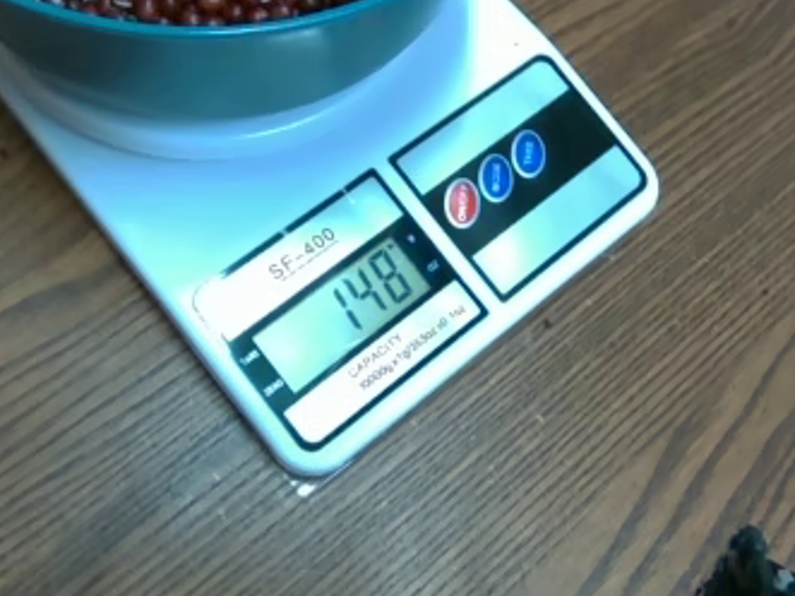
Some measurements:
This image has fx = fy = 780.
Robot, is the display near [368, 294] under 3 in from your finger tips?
no
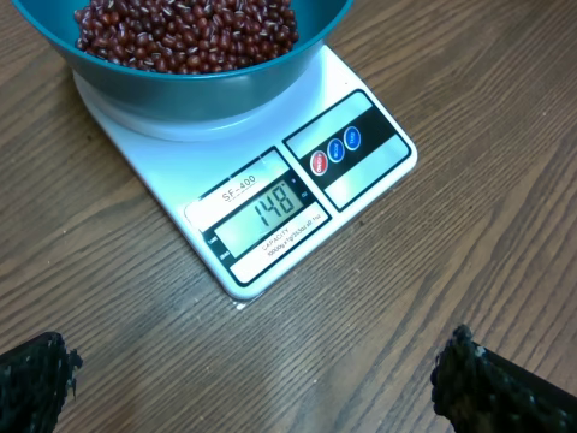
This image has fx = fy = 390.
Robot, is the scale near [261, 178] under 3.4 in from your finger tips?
no
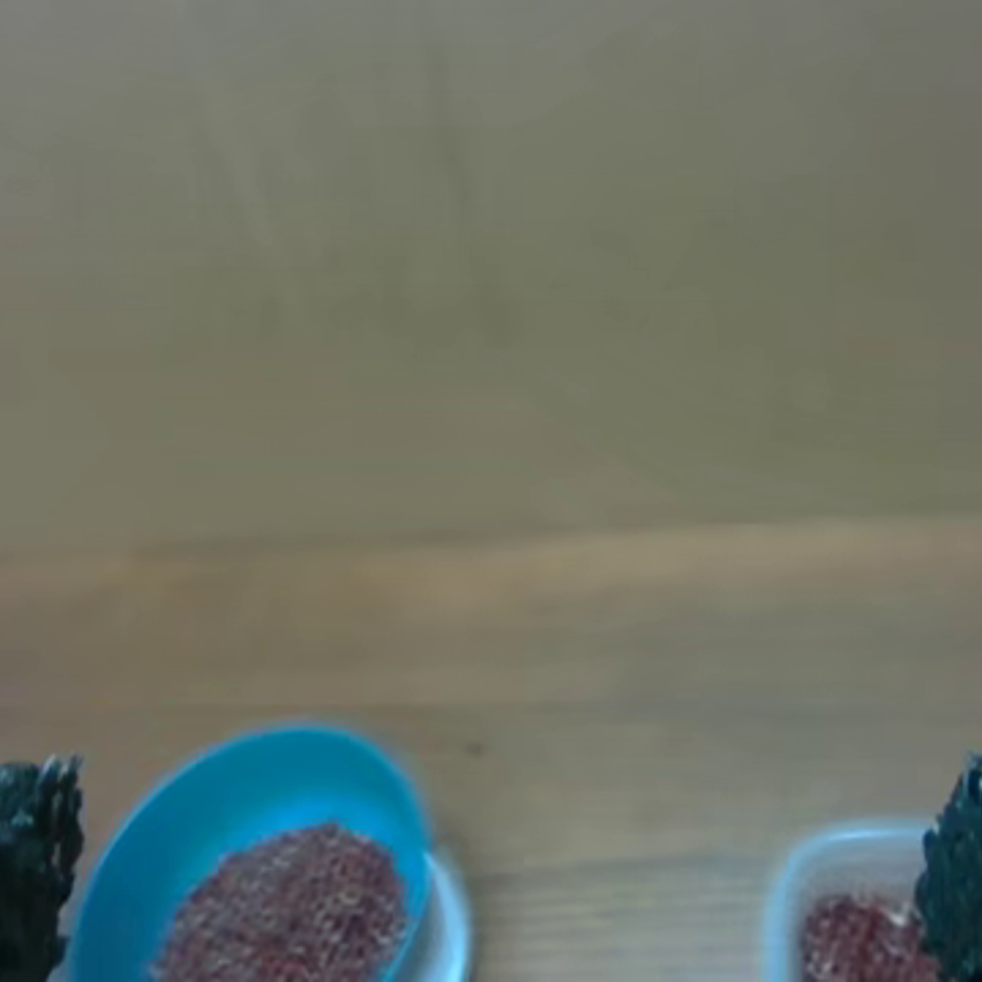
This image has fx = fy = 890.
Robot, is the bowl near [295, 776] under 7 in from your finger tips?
no
